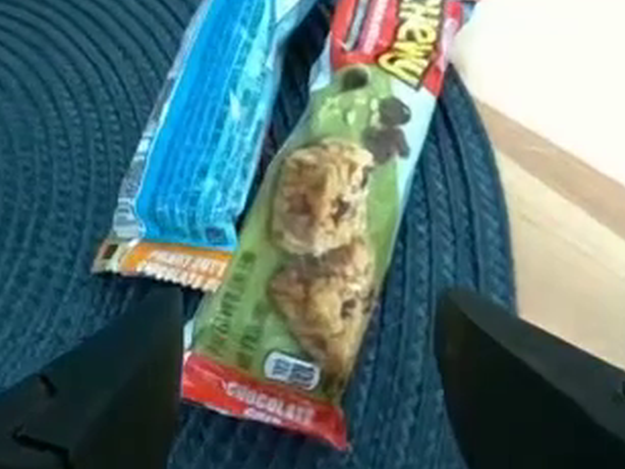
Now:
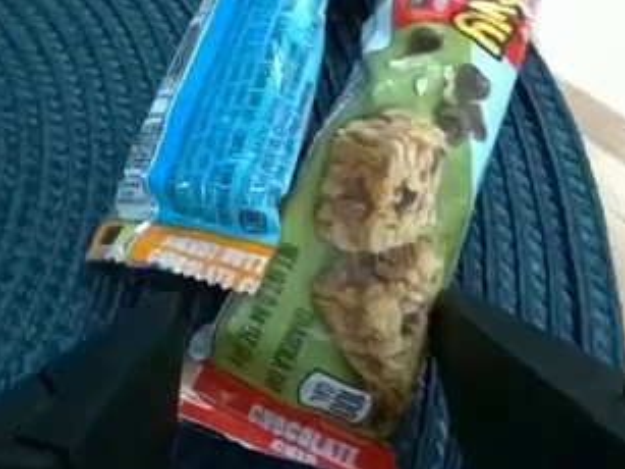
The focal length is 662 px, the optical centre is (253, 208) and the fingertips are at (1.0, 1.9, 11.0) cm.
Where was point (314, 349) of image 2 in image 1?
[272, 333]
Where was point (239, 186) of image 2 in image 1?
[204, 208]
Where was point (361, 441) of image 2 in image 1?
[315, 404]
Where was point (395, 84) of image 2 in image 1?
[330, 117]
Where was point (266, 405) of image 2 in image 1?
[239, 381]
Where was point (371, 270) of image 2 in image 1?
[315, 268]
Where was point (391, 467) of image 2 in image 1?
[340, 423]
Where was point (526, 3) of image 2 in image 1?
[442, 39]
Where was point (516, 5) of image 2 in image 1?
[432, 42]
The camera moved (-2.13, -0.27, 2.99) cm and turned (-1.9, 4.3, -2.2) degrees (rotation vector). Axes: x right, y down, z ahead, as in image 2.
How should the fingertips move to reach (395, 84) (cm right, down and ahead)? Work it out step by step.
In image 1: (330, 117)
Lens distortion: small
Corrected for the turn = (330, 117) rotated by (1.9, -4.3, 2.2) degrees = (284, 97)
Shift in x = 284 - 395 = -111 px
Pixels from centre = 284 - 253 = 31 px
Depth = (focal length · move right - pixels from centre · move ahead) / shift = (662 · (-2.13) - 31 · 2.99) / (-111) = (-1410.06 - 92.69) / (-111) = -1502.75 / (-111) = 13.5 cm
Right of the camera = (x - centre x) · depth / focal length = (395 - 253) · 13.5 / 662 = 2.9 cm
Down from the camera = (y - centre y) · depth / focal length = (84 - 208) · 13.5 / 662 = -2.5 cm
Offset = (right, down, depth) - fingertips = (2.9, -2.5, 13.5) - (1.0, 1.9, 11.0) = (1.9, -4.4, 2.5) cm
Would the fingertips close on that exact spot? no
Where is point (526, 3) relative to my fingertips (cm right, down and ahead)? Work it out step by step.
In image 1: (442, 39)
Lens distortion: small
Corrected for the turn = (442, 39) rotated by (1.9, -4.3, 2.2) degrees = (397, 25)
Shift in x = 397 - 526 = -129 px
Pixels from centre = 397 - 253 = 144 px
Depth = (focal length · move right - pixels from centre · move ahead) / shift = (662 · (-2.13) - 144 · 2.99) / (-129) = (-1410.06 - 430.56) / (-129) = -1840.62 / (-129) = 14.3 cm
Right of the camera = (x - centre x) · depth / focal length = (526 - 253) · 14.3 / 662 = 5.9 cm
Down from the camera = (y - centre y) · depth / focal length = (3 - 208) · 14.3 / 662 = -4.4 cm
Offset = (right, down, depth) - fingertips = (5.9, -4.4, 14.3) - (1.0, 1.9, 11.0) = (4.9, -6.3, 3.3) cm
Would the fingertips close on that exact spot? no
